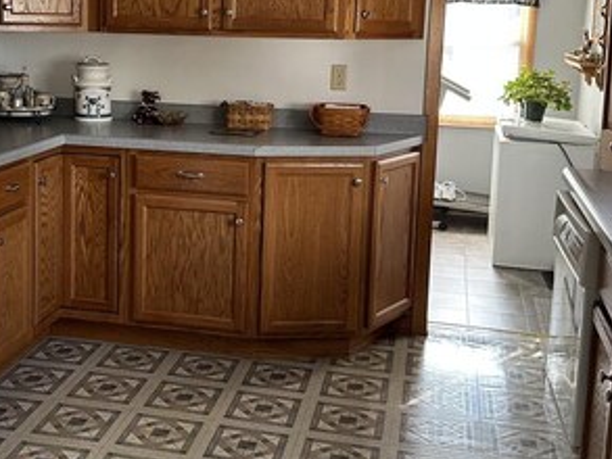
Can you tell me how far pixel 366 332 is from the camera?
3.96 metres

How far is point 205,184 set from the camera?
3700 millimetres

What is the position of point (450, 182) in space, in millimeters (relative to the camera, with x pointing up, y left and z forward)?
(340, -999, 6835)

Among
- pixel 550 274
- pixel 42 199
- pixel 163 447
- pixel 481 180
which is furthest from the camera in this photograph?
pixel 481 180

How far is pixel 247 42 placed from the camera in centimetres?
411

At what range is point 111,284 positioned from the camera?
3.85 metres

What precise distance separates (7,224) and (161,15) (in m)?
1.14

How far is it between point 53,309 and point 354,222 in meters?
1.27

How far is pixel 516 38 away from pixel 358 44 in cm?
308

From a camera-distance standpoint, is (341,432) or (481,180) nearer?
(341,432)

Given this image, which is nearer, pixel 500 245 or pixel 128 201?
pixel 128 201

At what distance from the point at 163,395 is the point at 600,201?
5.42ft

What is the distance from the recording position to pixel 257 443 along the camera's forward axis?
3.14m

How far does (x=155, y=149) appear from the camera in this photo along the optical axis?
3.69m

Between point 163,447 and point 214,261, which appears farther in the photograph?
point 214,261

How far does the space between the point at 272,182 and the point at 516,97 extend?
2576mm

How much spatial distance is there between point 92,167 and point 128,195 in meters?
0.18

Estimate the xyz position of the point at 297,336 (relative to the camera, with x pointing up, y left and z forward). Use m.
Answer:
(-0.43, 0.04, 3.88)

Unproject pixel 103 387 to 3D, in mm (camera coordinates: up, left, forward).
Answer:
(-584, 752, 3506)

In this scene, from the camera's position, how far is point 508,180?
17.7ft

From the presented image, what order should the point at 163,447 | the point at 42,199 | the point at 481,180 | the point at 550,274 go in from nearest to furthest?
the point at 163,447
the point at 42,199
the point at 550,274
the point at 481,180

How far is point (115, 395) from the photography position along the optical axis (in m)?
3.44

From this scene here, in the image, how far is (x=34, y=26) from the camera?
3.74m
